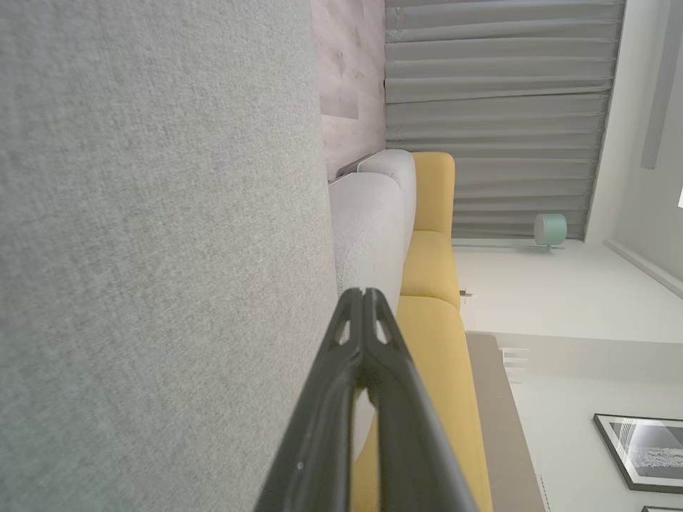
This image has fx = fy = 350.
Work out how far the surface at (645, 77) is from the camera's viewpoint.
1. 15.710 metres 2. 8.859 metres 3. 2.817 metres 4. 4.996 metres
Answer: 3
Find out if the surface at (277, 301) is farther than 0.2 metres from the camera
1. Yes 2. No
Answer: 1
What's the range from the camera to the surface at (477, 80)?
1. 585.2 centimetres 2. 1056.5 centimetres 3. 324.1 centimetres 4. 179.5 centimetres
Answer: 3
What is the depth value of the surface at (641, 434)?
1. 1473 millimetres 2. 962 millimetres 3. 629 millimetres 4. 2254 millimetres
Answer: 1
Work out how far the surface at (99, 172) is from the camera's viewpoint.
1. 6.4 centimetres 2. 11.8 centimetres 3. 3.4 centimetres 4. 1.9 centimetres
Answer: 2
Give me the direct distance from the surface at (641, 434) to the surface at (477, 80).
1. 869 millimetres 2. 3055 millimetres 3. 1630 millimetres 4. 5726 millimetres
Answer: 2
